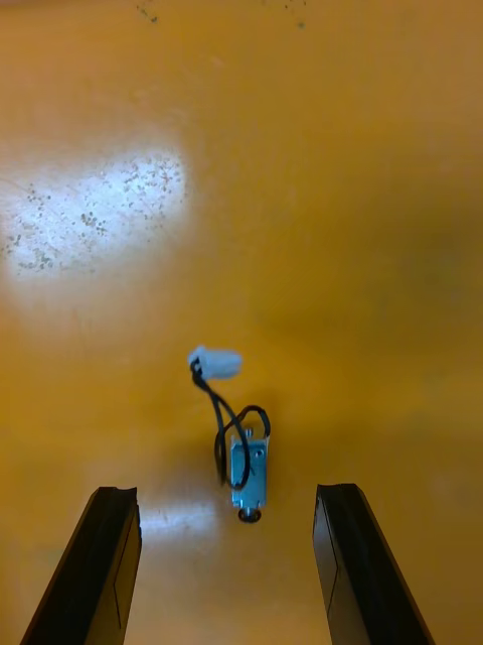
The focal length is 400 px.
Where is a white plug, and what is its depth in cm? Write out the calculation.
Location: (206, 364)
Edge pixels: (188, 360), (239, 369)
Apparent size = √((239 − 188)² + (369 − 360)²) = 52 px
Physical size ≈ 1.5 cm
Distance from the camera = focal length × physical size / apparent size = 400 × 1.5 / 52 = 11.5 cm
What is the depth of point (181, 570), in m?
0.133
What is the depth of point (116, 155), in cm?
10.9
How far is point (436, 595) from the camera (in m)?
0.129
